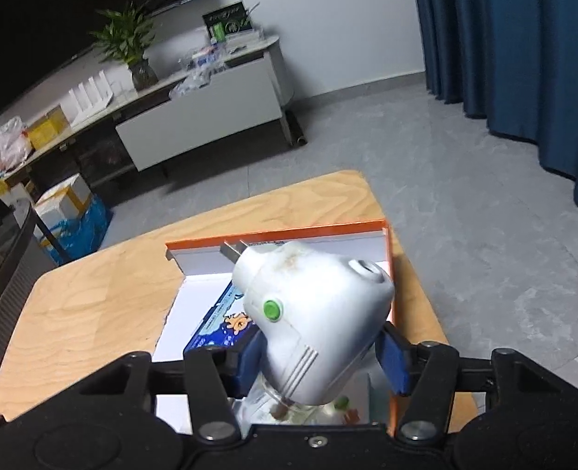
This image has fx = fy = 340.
low media cabinet position in the image: (204, 117)
grey tiled floor (x, y): (478, 224)
plug-in position in the image: (311, 316)
distance from camera to point (192, 199) (mm): 1321
